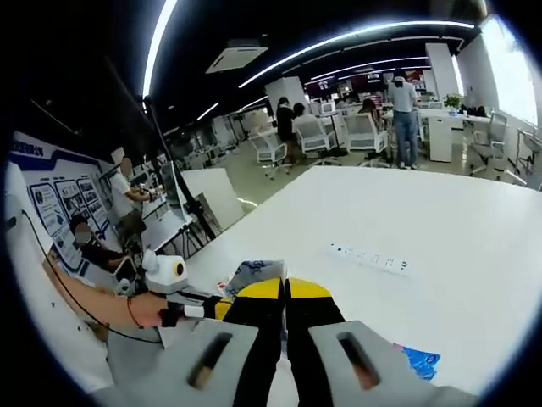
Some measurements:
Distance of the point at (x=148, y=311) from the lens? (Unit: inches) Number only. 7.8
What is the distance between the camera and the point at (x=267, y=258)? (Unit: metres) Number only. 0.557
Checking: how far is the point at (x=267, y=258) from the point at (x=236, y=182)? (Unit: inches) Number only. 144.5
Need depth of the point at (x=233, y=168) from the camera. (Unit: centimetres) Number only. 526.6
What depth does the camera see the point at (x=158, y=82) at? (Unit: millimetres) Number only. 2507
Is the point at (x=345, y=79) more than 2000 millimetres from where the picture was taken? yes
